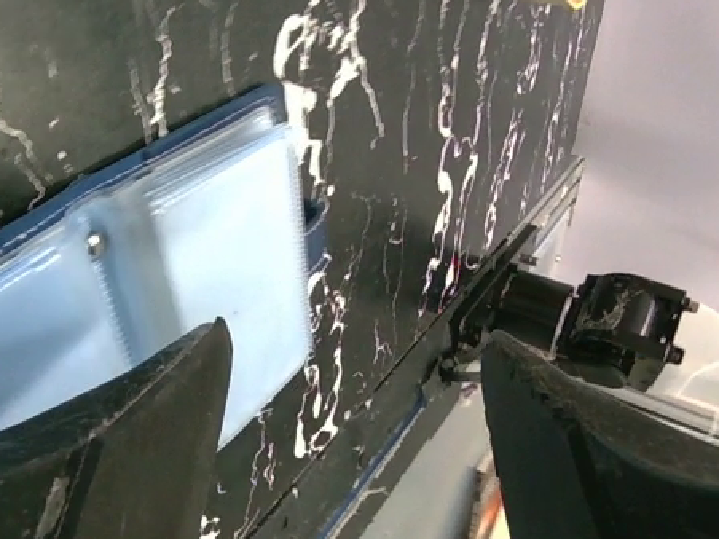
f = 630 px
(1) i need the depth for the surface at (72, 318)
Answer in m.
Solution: 0.145 meters
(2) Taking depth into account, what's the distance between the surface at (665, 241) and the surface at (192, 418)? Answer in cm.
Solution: 74.8 centimeters
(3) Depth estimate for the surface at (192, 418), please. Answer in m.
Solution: 0.119 meters
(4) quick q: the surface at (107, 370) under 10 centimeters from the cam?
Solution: no
